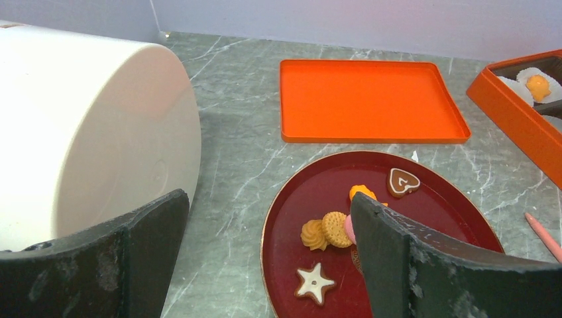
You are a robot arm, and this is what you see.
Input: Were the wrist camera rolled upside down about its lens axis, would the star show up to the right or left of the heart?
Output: Right.
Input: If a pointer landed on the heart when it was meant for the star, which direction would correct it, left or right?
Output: Left.
